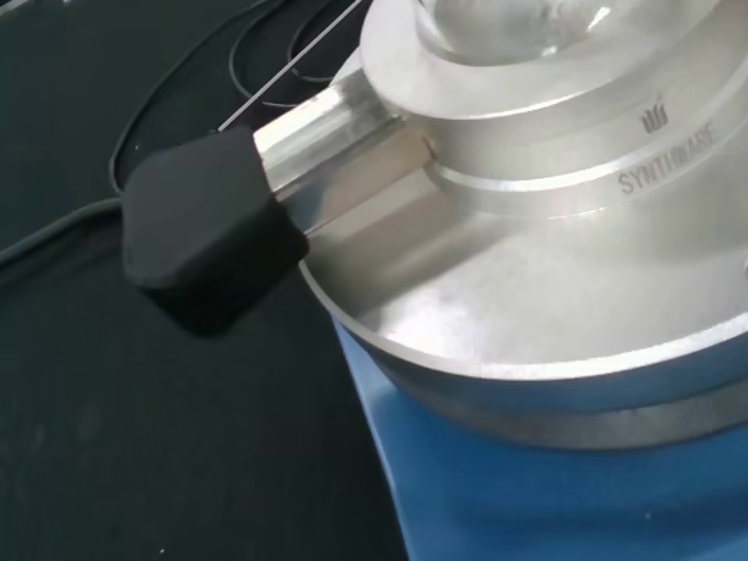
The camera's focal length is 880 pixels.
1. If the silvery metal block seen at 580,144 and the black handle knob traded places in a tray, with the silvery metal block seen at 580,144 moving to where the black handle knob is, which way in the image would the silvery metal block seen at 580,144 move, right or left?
left
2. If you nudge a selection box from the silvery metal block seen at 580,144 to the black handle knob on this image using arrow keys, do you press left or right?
left
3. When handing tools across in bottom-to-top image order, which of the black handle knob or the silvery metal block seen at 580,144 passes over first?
the black handle knob
